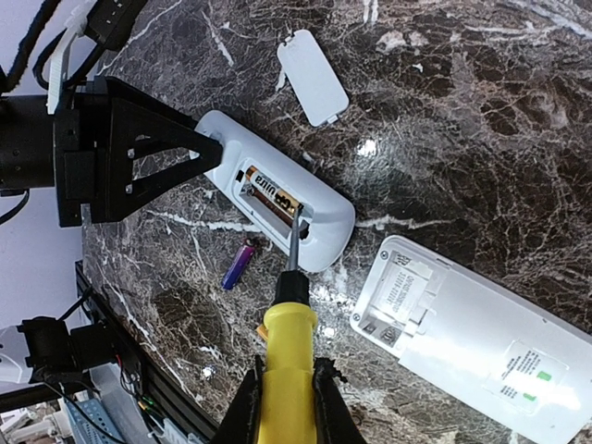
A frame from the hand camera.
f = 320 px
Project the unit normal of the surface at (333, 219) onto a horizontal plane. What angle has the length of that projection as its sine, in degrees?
35°

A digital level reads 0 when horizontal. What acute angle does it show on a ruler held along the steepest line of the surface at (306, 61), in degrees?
10°

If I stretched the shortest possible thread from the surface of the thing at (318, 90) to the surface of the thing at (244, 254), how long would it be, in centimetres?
9 cm

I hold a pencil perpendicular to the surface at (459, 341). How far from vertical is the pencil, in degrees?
3°

